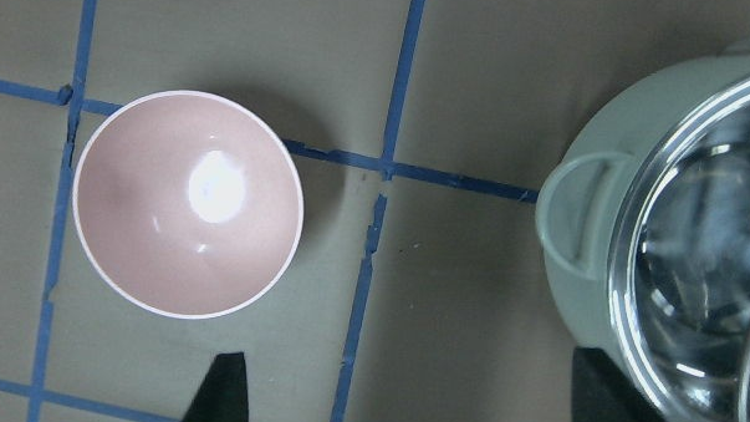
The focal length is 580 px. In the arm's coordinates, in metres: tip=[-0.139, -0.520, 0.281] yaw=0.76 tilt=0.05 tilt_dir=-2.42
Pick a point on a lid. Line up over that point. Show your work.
Lid: at (683, 259)
Spot straight below the gripper: (395, 201)
Gap right in the image ~ 0.185 m
Gap up in the image ~ -0.029 m
Image right, in the arm's axes = (cos(yaw), sin(yaw)) = (cos(0.76), sin(0.76)) = (0.725, 0.689)
Image up, in the arm's axes = (-sin(yaw), cos(yaw)) = (-0.689, 0.725)
Move = gap right * image right + gap up * image up = 0.185 * (0.725, 0.689) + (-0.029) * (-0.689, 0.725) = (0.154, 0.106) m
Target = tip + move = (-0.139, -0.520) + (0.154, 0.106) = (0.015, -0.414) m
Length of the move = sqrt(0.154**2 + 0.106**2) = 0.187 m
Lined up to begin with (within 0.02 m)? 0.187 >= 0.02, so no
